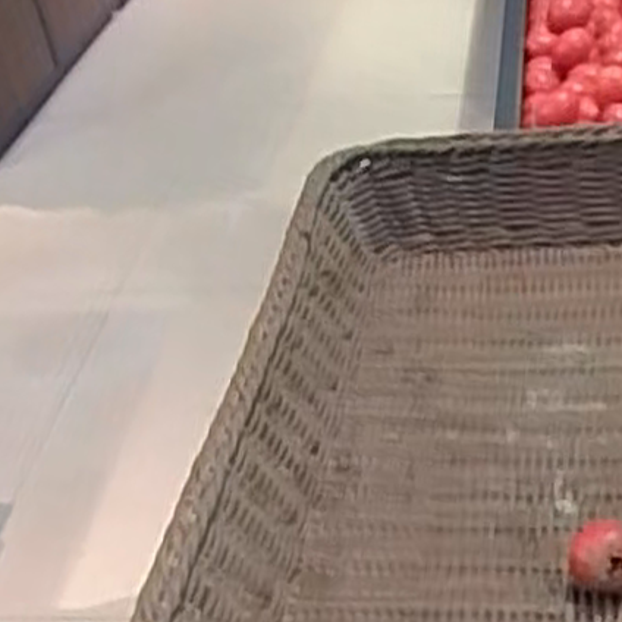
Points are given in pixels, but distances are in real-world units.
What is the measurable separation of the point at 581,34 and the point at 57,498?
5.268ft

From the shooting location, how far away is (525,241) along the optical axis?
2.599 ft

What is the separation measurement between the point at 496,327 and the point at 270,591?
260mm

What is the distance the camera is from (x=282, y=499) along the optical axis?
58.8 cm

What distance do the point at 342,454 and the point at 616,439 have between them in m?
0.155

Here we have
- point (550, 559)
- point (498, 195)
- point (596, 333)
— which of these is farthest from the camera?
point (498, 195)

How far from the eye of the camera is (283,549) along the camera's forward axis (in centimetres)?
57.5

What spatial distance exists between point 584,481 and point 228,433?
0.194 m

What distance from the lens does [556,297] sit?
2.463 feet

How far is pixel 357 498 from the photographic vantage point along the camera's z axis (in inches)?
24.19

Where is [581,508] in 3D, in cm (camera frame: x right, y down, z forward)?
(14.1, 10.3, 58.5)

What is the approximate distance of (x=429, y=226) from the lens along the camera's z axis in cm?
80.8

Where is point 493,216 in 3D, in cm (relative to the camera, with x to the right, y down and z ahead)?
(12.9, -6.7, 79.7)

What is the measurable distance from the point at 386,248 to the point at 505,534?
28.1cm

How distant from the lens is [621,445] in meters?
0.624

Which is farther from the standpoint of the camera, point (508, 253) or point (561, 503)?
point (508, 253)

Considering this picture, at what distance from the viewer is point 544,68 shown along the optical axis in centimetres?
113.8

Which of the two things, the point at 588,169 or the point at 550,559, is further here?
the point at 588,169

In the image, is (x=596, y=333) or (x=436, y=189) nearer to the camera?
(x=596, y=333)

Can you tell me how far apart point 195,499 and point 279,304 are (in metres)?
0.170

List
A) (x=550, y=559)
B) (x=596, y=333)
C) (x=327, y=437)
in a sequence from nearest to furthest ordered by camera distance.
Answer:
1. (x=550, y=559)
2. (x=327, y=437)
3. (x=596, y=333)

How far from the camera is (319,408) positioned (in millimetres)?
652

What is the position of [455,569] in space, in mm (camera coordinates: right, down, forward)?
(72, 130, 566)
